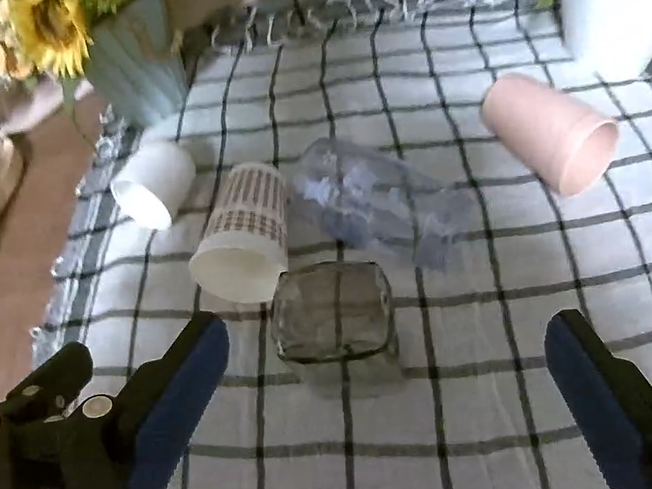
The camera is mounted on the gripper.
Input: What's the biggest dimension of the checked paper cup? Reply in plain English.
Output: About 11.2 cm.
Input: I'm trying to tell which is farther from the camera, the checked paper cup or the checked cloth. Reply in plain English.
Output: I think the checked paper cup.
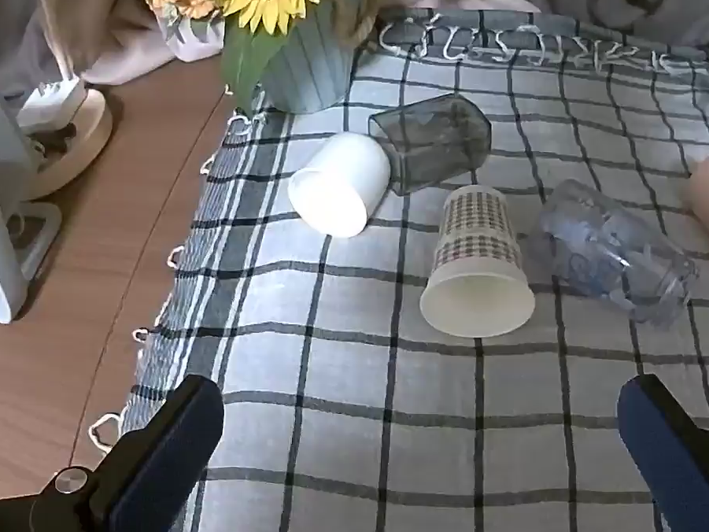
Input: What's the biggest dimension of the patterned paper cup near x=478, y=259? Reply in plain English.
Output: About 10.5 cm.
Input: I'm trying to tell which is farther from the camera, the checked cloth or the white cup near x=340, y=184. Reply in plain English.
Output: I think the white cup.
